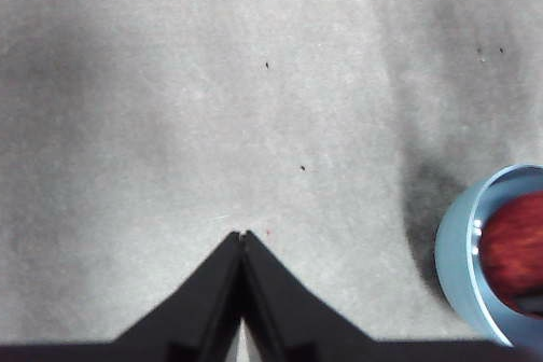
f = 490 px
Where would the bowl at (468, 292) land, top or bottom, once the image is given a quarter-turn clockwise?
bottom

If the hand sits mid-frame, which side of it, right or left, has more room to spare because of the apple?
left

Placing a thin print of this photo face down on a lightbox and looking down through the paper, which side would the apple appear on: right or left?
left

